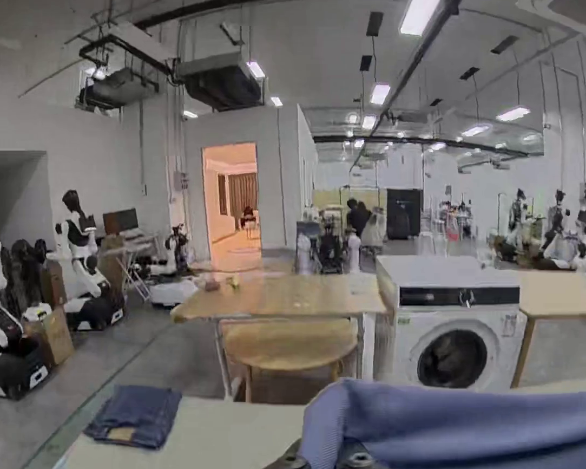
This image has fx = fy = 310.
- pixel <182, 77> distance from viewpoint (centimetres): 453.2
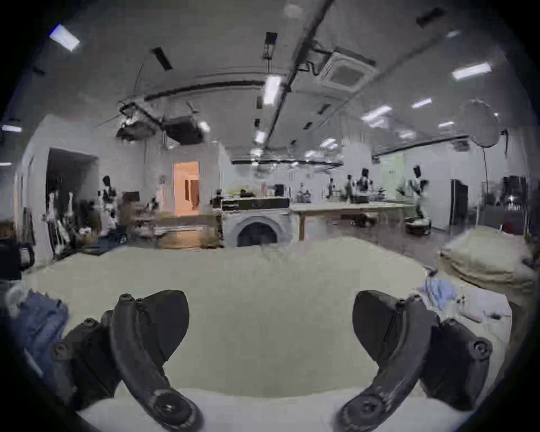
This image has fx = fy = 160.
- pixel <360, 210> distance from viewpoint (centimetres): 141.0
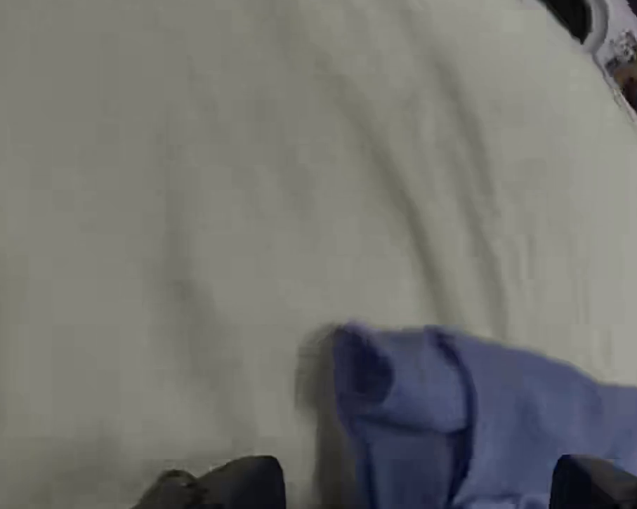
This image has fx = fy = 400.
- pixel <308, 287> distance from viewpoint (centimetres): 14.4
